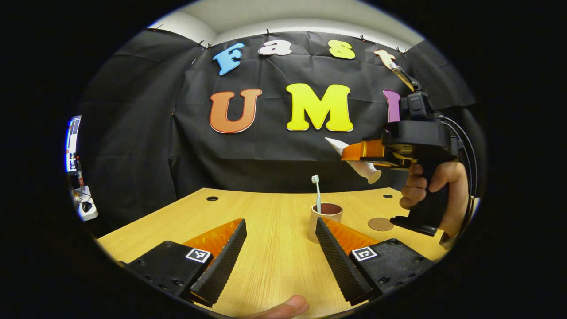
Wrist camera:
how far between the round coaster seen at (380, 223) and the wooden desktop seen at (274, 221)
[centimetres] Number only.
31.7

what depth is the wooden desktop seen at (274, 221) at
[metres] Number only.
0.374

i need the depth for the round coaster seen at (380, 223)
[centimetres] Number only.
30.1

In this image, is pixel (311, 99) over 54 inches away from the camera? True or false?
False.

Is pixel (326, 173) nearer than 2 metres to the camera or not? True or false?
True.

